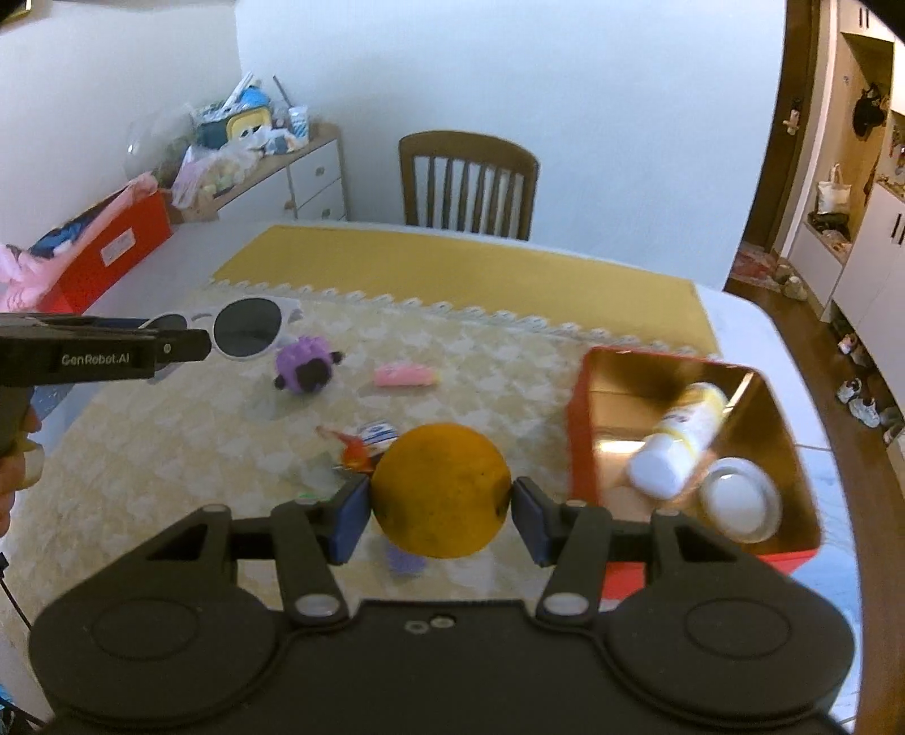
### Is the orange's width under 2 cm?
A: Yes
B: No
B

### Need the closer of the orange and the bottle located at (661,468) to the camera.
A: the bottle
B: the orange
B

